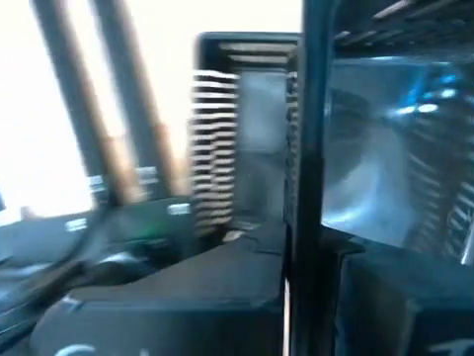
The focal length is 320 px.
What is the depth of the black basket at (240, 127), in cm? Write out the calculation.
Real span ≈ 15.1 cm
Edges: (231, 228), (248, 33)
Span in the image = √((248 - 231)² + (228 - 33)²) = 196 px
Depth = focal length × real span / span in the image = 320 × 15.1 / 196 = 24.7 cm
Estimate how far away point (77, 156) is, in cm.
28.4
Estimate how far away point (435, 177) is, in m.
0.207
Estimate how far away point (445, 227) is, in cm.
21.1
